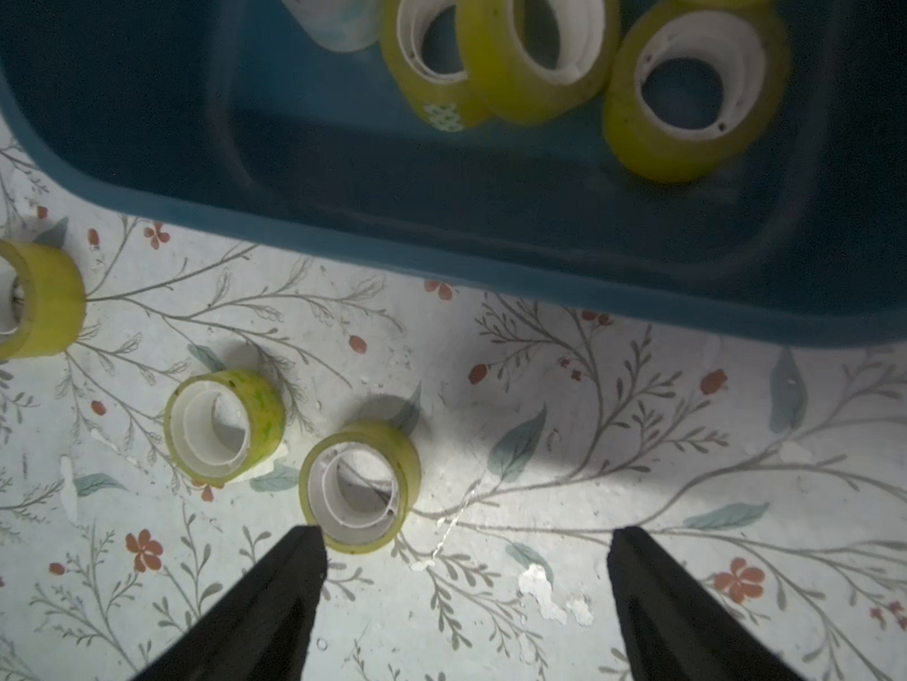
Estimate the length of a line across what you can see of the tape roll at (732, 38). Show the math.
Physical span ≈ 4.8 cm
Opposite edges: (609, 87), (780, 100)
Span in pixels = sqrt((780 - 609)^2 + (100 - 87)^2) = 171 px
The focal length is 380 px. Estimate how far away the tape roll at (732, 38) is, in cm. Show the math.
Depth = focal length * physical span / span in pixels = 380 * 4.8 / 171 = 10.7 cm
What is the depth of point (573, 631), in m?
0.145
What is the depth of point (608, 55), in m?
0.118
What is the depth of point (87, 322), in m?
0.176
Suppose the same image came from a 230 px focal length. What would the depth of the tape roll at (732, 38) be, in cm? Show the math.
Depth = focal length * physical span / span in pixels = 230 * 4.8 / 171 = 6.5 cm
